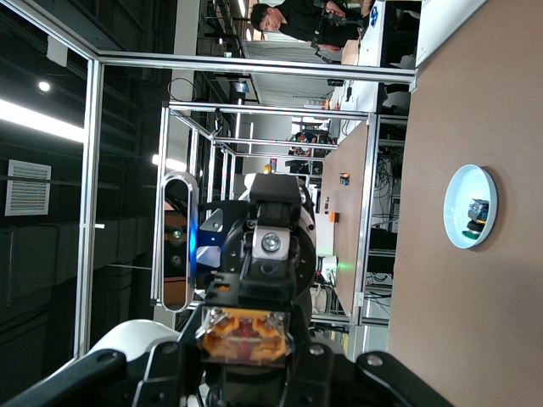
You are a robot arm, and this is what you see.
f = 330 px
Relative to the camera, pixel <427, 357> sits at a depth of 87.2 cm.
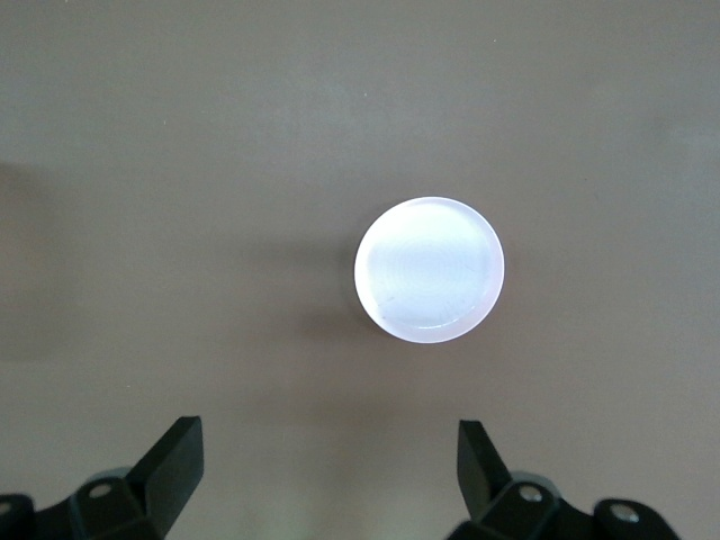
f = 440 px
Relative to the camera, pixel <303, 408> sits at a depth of 59.8 cm.
